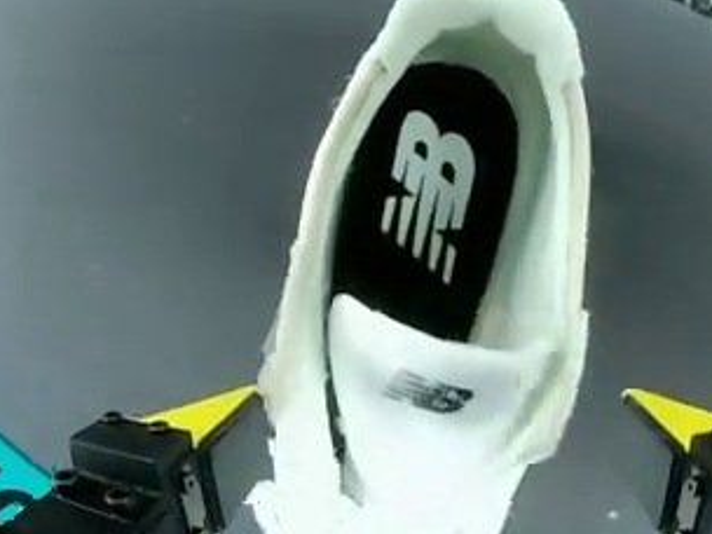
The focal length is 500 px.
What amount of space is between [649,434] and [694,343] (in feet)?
0.52

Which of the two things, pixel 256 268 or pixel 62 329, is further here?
pixel 62 329

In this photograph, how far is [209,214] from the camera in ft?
0.78

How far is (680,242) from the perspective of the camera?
19.5 cm

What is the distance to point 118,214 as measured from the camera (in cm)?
24.8

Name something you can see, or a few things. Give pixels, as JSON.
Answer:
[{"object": "tongue", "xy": [418, 394]}]

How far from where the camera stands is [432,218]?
0.17 m

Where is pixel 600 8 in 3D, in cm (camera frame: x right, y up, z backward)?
(11.2, 12.2, -18.9)

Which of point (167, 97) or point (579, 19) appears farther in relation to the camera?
point (167, 97)

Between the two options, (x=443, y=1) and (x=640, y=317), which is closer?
(x=443, y=1)

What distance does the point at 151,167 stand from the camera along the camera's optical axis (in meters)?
0.24

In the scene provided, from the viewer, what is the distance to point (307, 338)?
0.13 meters

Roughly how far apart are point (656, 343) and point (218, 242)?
21.8cm

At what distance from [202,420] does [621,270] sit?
0.19m

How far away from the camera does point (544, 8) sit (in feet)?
0.33

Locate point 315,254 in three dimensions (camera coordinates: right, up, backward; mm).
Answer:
(-12, 4, -140)

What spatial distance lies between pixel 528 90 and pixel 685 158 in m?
0.13

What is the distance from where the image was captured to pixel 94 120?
0.807 ft
